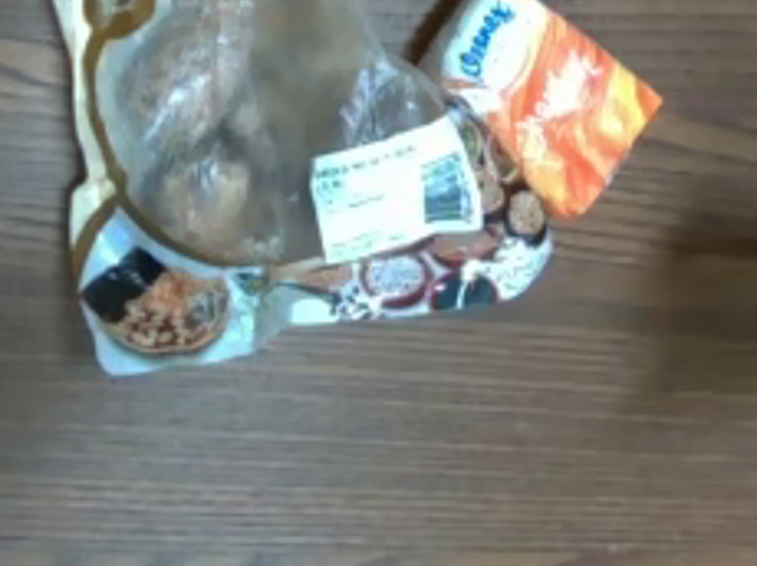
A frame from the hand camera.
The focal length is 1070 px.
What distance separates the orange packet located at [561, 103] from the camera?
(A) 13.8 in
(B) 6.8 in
A
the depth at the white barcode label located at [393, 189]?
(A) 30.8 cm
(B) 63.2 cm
A
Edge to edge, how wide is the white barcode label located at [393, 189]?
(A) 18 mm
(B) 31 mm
B
